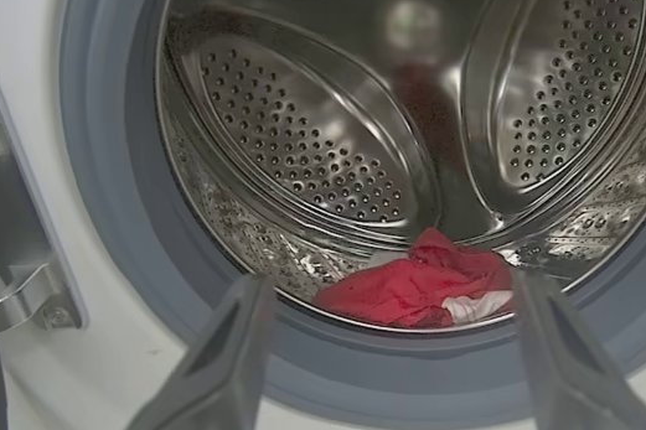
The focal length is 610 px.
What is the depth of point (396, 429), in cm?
37.2
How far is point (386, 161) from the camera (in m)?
0.696
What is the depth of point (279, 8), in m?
0.605
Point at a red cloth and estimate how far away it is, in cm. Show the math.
Pixel: (391, 294)
Edge pixels: (397, 259), (436, 326)
Span in pixels = sqrt((436 - 397)**2 + (326 - 259)**2) = 78 px
Real span ~ 6.0 cm
Distance from the camera = focal length * real span / span in pixels = 610 * 6.0 / 78 = 46.9 cm
